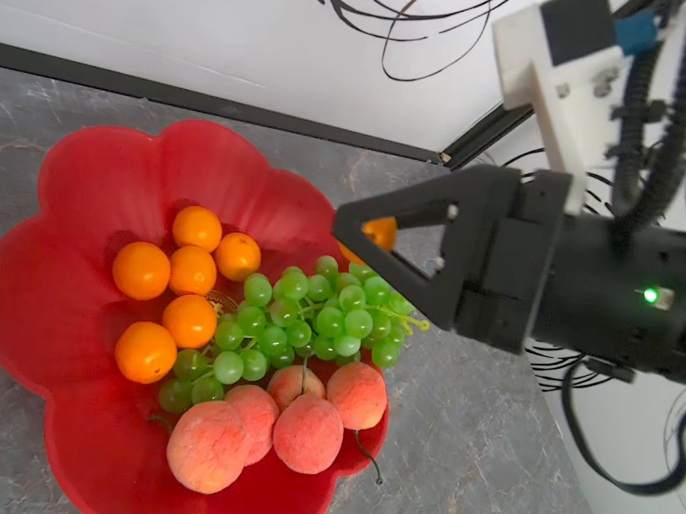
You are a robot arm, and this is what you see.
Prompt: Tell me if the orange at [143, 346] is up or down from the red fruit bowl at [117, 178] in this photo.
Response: down

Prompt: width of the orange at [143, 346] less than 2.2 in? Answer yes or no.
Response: yes

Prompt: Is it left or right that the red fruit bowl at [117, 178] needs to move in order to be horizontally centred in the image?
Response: right

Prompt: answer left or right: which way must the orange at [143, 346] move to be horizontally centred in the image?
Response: right

